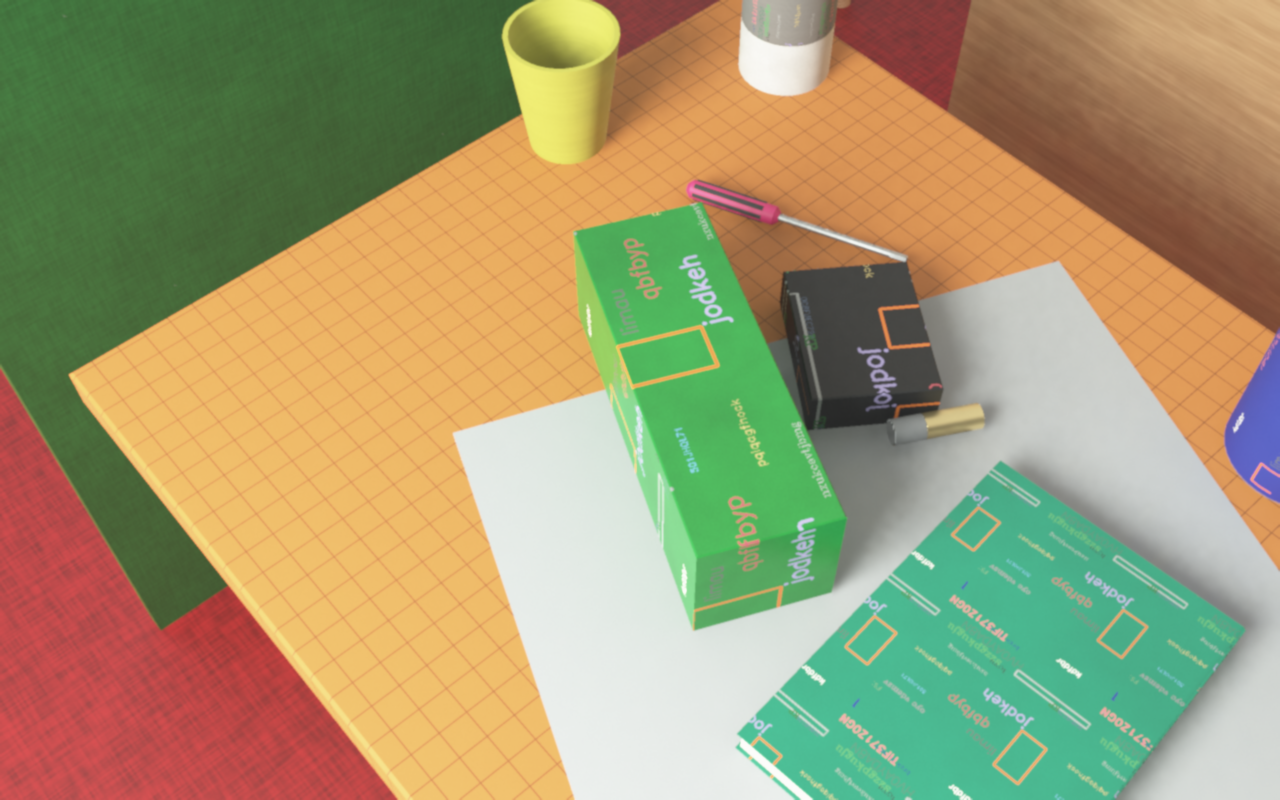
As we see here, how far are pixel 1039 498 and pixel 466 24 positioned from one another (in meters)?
0.674

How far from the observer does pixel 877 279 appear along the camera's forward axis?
31.05 inches

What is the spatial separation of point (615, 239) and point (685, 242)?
3.7 cm

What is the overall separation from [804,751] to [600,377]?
0.246m

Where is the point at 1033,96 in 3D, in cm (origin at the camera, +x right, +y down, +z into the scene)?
(34.9, -26.9, 125.4)

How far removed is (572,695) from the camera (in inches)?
26.44

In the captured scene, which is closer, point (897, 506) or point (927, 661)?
point (927, 661)

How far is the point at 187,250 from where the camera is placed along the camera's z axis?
1116 millimetres

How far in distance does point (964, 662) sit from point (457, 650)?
242 mm

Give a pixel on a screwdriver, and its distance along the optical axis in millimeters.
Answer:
[770, 214], 844 millimeters

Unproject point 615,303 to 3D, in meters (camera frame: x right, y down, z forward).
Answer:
(-0.013, -0.049, 0.723)

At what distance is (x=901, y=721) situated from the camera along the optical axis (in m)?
0.645

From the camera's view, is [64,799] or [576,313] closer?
[576,313]

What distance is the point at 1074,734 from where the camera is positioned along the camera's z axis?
0.641 m

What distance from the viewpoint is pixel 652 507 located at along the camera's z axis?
0.719 metres

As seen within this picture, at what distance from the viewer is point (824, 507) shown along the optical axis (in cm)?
64.9

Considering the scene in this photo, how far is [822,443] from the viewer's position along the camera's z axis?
29.81 inches

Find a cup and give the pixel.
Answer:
(569, 94)

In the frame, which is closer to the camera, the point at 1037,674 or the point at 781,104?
the point at 1037,674
